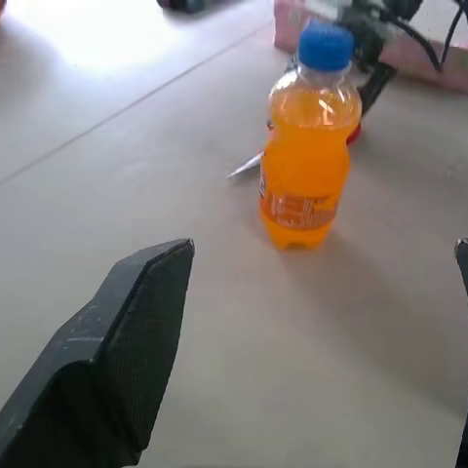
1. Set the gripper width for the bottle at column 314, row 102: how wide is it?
4.5 centimetres
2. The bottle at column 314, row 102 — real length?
14.4 centimetres
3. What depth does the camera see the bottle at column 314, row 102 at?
21.5 centimetres
